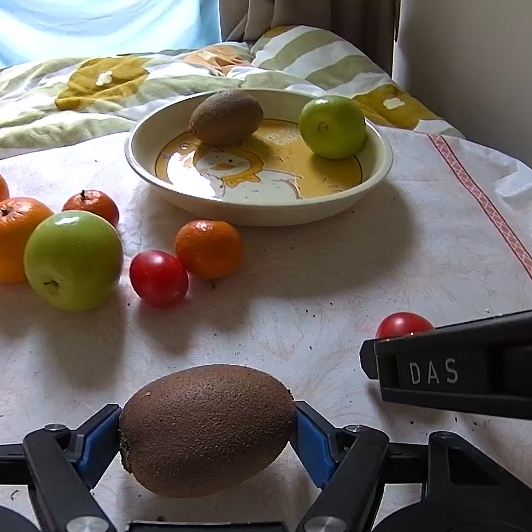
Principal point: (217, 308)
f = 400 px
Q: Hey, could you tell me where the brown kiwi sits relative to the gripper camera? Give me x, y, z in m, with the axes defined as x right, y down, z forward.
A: (0.001, 0.035, 0.123)
